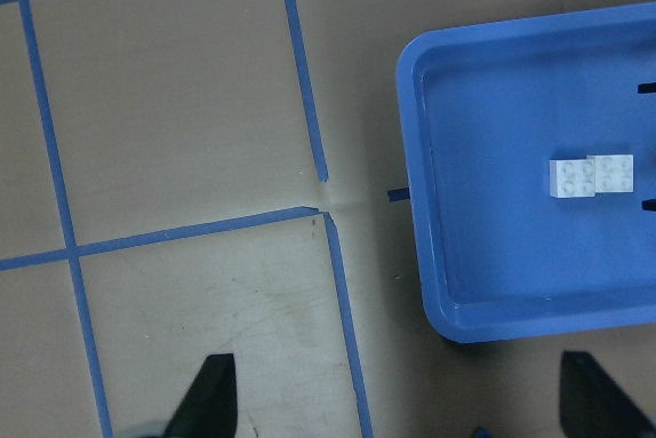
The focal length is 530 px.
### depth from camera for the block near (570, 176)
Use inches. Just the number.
17.8

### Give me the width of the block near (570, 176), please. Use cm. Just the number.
3.6

